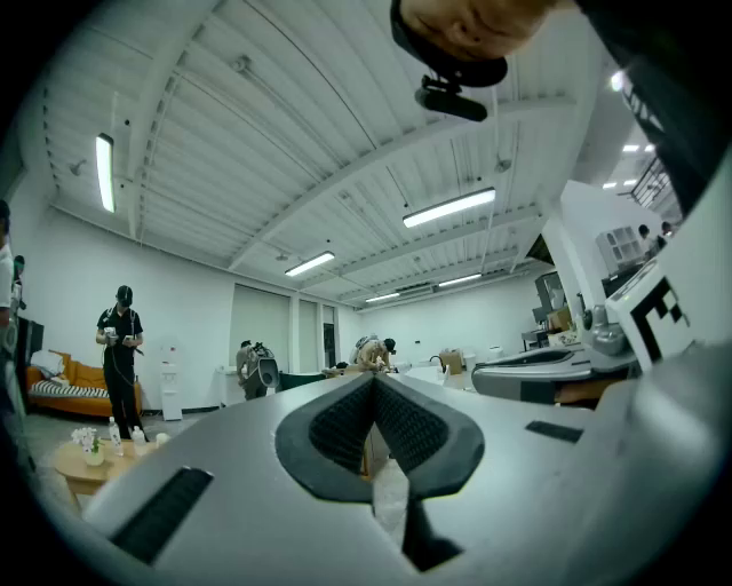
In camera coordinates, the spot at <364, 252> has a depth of 127.3 in.
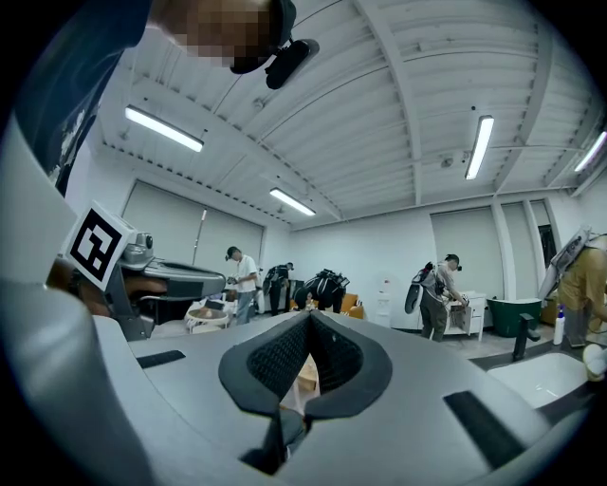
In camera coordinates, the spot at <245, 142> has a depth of 61.5 in.
